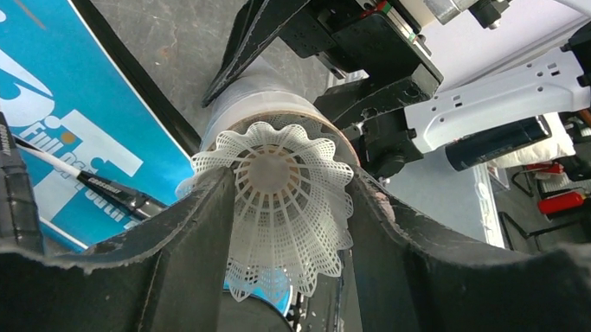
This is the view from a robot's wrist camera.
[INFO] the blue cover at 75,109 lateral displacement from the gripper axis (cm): left by 20.8
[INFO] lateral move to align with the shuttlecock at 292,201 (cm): right by 0.1
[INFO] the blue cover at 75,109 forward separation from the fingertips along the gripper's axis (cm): 16.1
